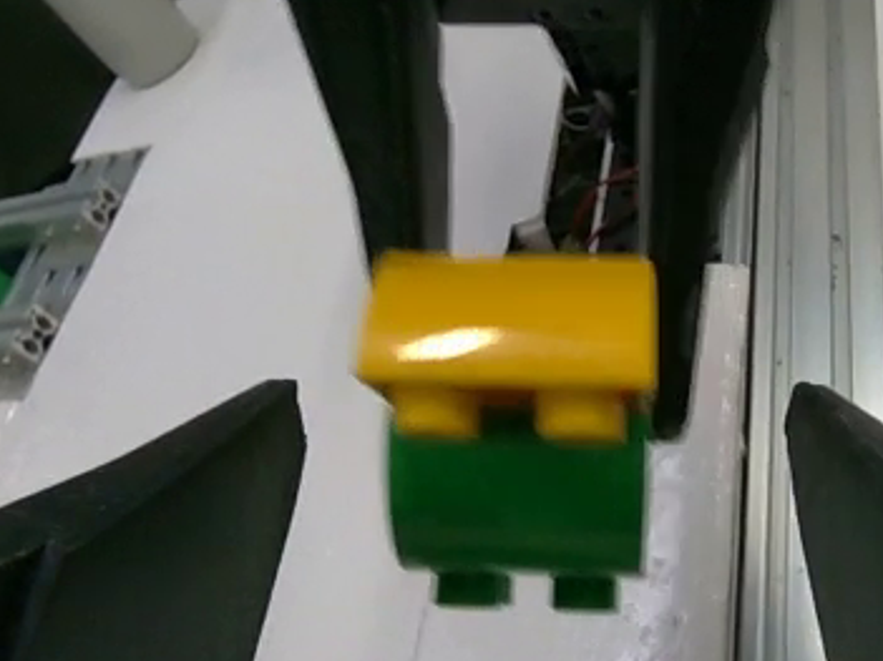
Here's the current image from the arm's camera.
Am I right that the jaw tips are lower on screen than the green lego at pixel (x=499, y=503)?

no

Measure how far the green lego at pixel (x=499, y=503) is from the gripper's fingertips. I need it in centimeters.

3.0

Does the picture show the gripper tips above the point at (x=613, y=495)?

yes

